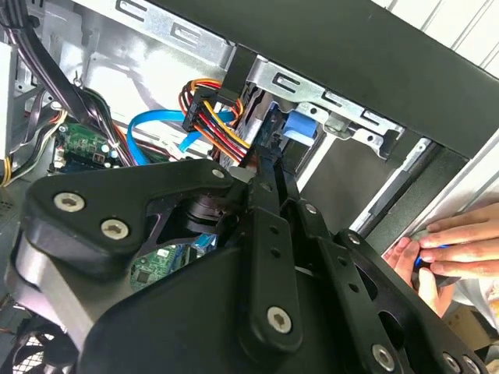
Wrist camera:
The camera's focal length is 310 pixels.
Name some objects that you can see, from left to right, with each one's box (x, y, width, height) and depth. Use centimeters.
- black cable bundle: [0, 0, 91, 125]; 14.6 cm
- black computer fan: [12, 323, 66, 51]; 33.4 cm
- green circuit board: [62, 123, 46, 41]; 30.7 cm
- green circuit board: [131, 245, 51, 46]; 40.8 cm
- blue plastic latch: [283, 111, 34, 35]; 15.9 cm
- cardboard box: [444, 305, 55, 46]; 172.4 cm

